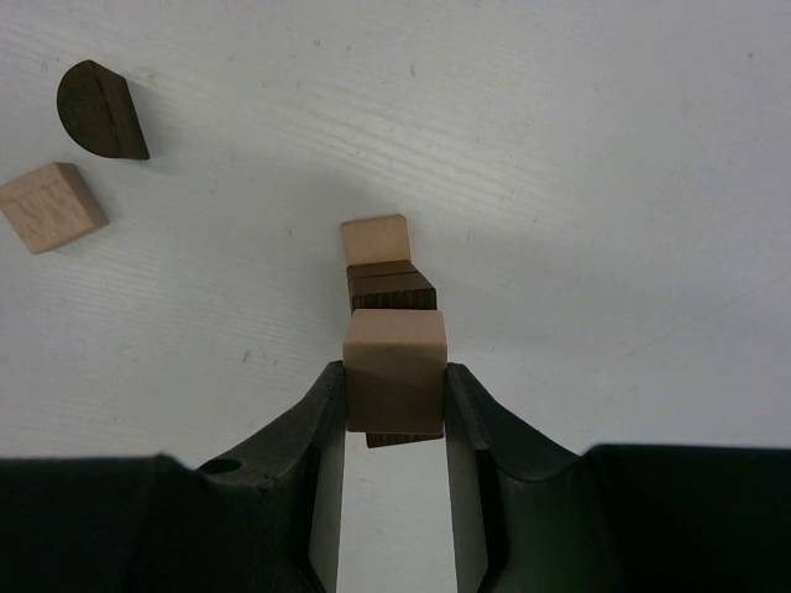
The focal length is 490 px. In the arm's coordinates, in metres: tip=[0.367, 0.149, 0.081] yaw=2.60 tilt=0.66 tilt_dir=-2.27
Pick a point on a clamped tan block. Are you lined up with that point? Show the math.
Clamped tan block: pixel (394, 368)
Where the gripper would land, going straight down: (400, 362)
Gap right in the image ≈ -0.004 m
Gap up in the image ≈ 0.002 m
Image right, in the arm's axes = (cos(yaw), sin(yaw)) = (cos(2.60), sin(2.60)) = (-0.857, 0.516)
Image up, in the arm's axes = (-sin(yaw), cos(yaw)) = (-0.516, -0.857)
Move = gap right × image right + gap up × image up = -0.004 × (-0.857, 0.516) + 0.002 × (-0.516, -0.857) = (0.002, -0.004) m
New position = tip + move = (0.367, 0.149) + (0.002, -0.004) = (0.369, 0.145) m
Distance to move = √(0.002² + (-0.004)²) = 0.004 m
Lined up (within 0.02 m)? 0.004 < 0.02, so yes
